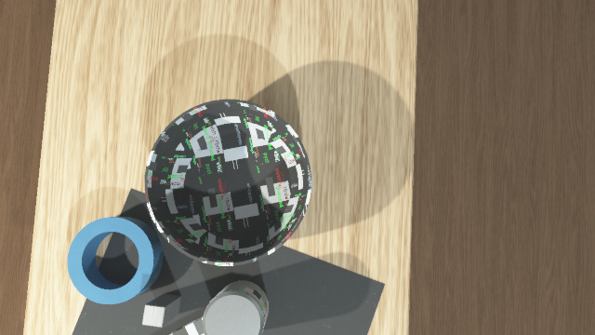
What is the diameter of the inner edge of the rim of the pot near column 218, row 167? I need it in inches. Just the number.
7.8
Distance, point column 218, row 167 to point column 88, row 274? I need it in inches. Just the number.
8.8
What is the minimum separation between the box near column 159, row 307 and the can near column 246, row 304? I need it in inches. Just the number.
2.0
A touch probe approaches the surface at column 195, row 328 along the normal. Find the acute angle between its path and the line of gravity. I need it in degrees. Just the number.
1
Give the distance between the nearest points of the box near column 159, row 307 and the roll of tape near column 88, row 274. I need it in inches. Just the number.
0.8
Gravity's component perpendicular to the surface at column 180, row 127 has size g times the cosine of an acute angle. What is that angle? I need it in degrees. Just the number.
85
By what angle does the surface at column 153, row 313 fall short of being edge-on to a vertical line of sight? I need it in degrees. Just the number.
90
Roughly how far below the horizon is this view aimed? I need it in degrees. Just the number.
85
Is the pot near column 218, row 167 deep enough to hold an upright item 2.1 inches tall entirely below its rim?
Yes
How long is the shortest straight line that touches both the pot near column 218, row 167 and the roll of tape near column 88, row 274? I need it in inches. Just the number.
1.4
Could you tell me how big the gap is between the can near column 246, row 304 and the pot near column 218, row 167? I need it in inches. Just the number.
1.2
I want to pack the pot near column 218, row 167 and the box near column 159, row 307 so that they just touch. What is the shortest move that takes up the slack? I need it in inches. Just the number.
2.8
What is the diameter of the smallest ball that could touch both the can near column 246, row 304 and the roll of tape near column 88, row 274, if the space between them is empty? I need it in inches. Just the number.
3.5
